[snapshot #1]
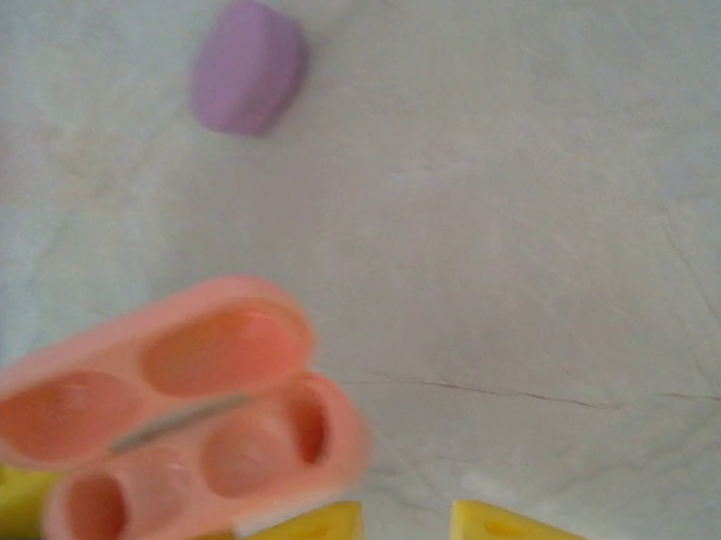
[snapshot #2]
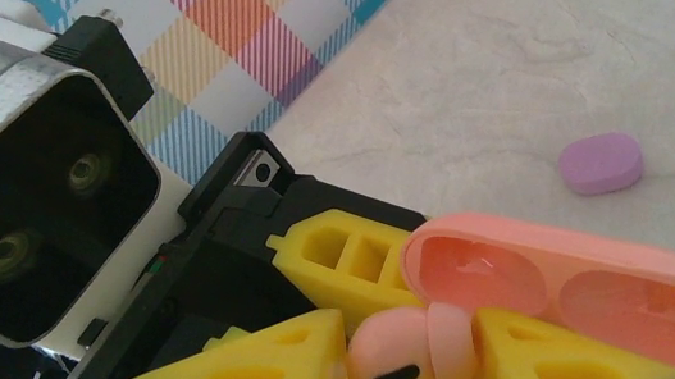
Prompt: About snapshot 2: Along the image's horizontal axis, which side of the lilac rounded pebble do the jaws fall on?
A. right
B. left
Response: B. left

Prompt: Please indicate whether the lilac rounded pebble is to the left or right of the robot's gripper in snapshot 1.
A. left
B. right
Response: A. left

